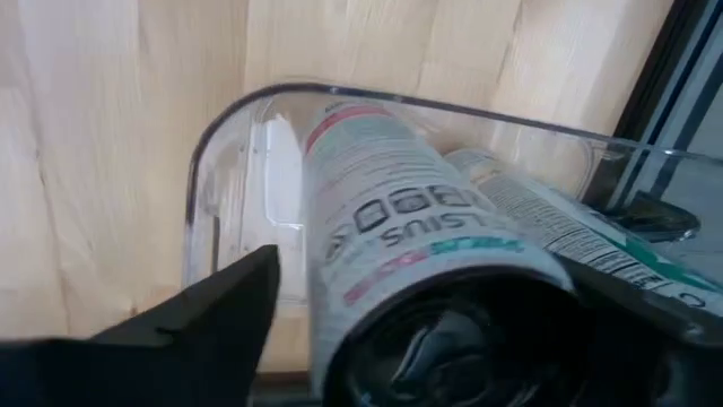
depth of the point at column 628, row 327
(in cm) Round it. 7
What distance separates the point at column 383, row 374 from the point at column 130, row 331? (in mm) 50
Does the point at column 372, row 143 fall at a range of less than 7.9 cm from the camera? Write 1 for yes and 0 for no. 0
